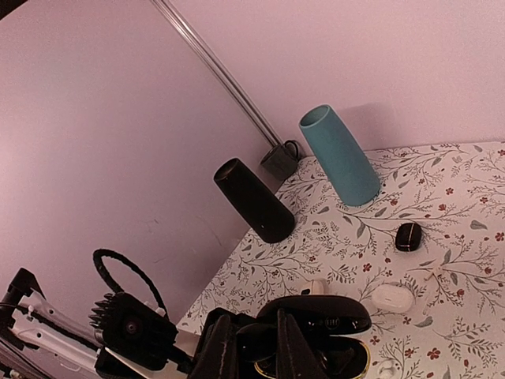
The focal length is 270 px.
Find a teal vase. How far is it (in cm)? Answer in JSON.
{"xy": [340, 156], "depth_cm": 48.2}
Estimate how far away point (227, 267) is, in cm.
69.0
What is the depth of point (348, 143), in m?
0.479
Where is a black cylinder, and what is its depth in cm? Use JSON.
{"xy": [255, 200], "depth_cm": 58.3}
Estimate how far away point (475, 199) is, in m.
0.355
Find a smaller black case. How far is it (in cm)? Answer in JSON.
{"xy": [409, 237], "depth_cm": 38.4}
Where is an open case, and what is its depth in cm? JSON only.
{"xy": [327, 313], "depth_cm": 10.4}
